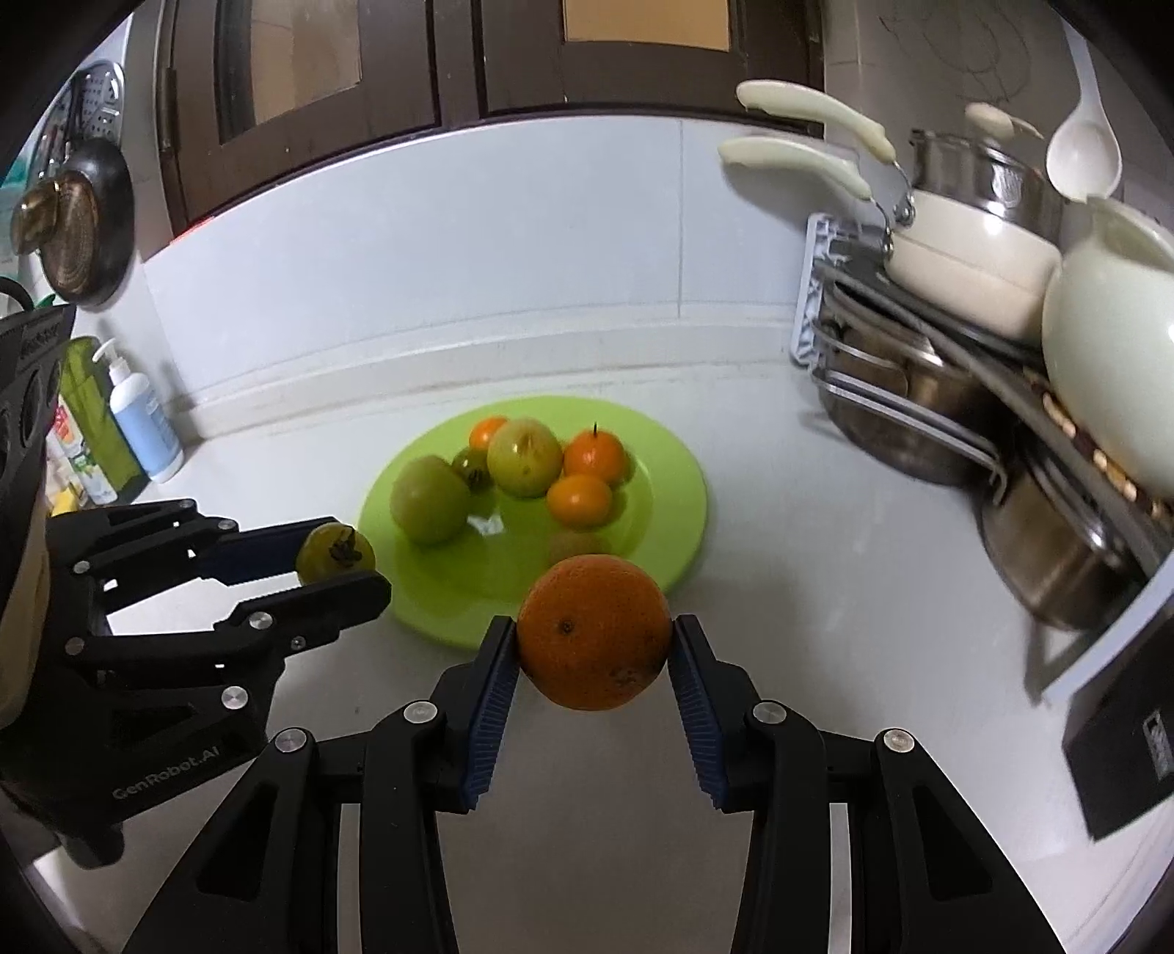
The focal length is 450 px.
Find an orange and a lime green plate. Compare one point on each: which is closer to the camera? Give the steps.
Orange: at (593, 624), depth ≈ 10.2 cm
Lime green plate: at (446, 591), depth ≈ 23.4 cm
Compare the depths: 10.2 < 23.4
Closer to the camera: orange
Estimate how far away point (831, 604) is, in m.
0.227
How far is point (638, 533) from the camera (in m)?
0.259
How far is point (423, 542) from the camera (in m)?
0.255
